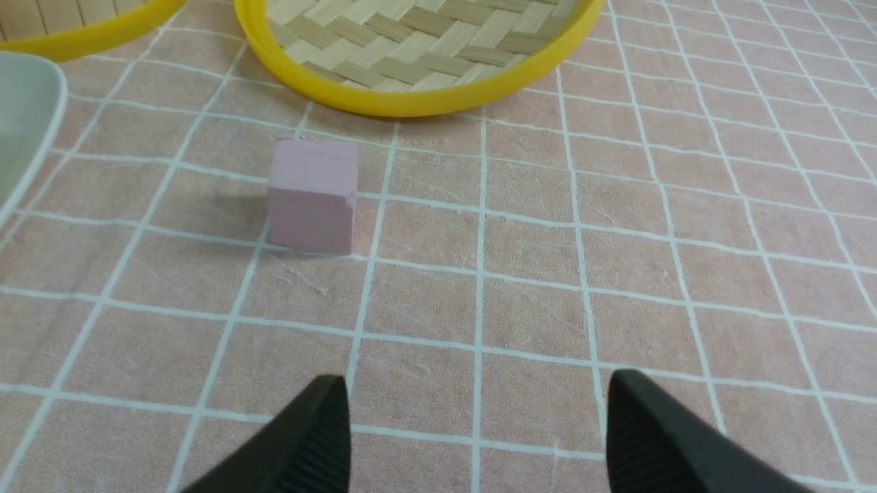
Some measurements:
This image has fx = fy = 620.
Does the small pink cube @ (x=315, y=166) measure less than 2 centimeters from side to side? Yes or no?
No.
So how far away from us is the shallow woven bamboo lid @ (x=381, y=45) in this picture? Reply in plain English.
I'd estimate 37.1 centimeters.
